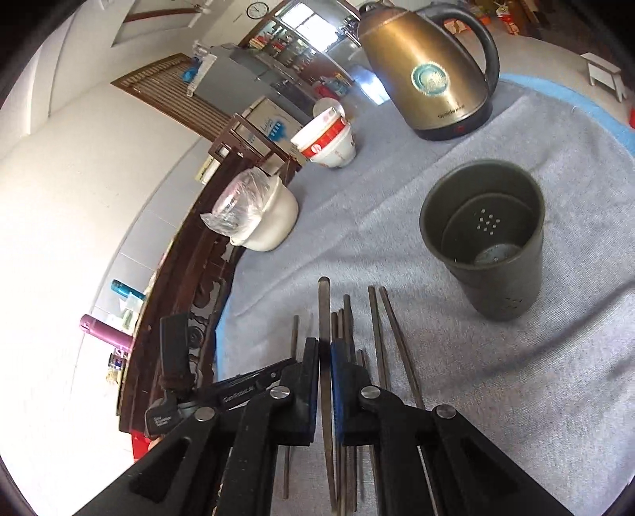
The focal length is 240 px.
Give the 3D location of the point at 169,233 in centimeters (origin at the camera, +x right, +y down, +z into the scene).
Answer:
(-108.6, -33.4, 148.3)

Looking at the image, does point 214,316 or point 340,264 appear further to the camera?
point 214,316

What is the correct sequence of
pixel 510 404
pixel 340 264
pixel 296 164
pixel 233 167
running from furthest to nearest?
pixel 296 164
pixel 233 167
pixel 340 264
pixel 510 404

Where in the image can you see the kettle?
(427,67)

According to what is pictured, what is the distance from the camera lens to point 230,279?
2.143 feet

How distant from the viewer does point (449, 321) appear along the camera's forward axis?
19.1 centimetres

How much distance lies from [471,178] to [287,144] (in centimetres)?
203.6

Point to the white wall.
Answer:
[71, 190]

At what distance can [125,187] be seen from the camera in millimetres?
1265

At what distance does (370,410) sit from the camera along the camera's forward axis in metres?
0.072

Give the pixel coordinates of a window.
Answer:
(313, 28)

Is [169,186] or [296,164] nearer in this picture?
[296,164]

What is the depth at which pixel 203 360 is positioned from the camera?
53.1 centimetres

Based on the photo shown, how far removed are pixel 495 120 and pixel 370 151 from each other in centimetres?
24.8

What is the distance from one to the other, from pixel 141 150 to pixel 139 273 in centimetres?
111.7

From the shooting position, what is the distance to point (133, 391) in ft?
1.210

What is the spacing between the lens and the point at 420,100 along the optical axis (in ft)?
0.790

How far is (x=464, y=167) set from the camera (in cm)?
12.6

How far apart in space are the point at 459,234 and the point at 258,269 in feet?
1.470

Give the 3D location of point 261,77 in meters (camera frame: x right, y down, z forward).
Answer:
(-0.653, -2.225, 1.924)
